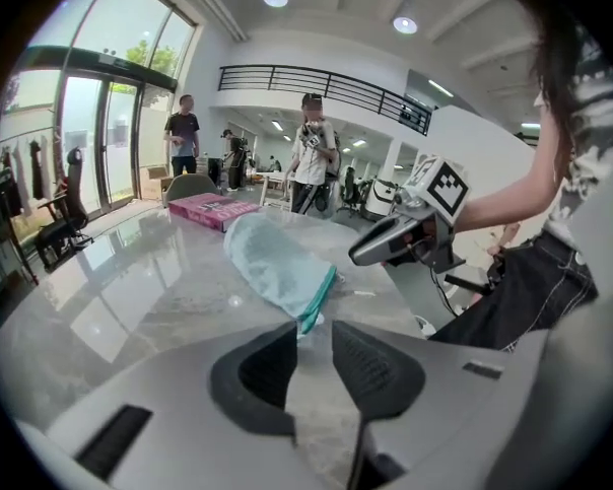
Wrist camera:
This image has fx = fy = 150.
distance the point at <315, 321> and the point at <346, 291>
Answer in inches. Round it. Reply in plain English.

I get 4 inches.

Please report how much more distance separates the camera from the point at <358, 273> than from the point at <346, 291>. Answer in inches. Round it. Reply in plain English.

Close to 2 inches.

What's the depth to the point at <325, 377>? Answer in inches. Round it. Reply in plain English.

It's about 5 inches away.

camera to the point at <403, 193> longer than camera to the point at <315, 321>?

Yes

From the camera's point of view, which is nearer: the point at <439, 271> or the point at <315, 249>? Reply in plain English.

That would be the point at <439, 271>.

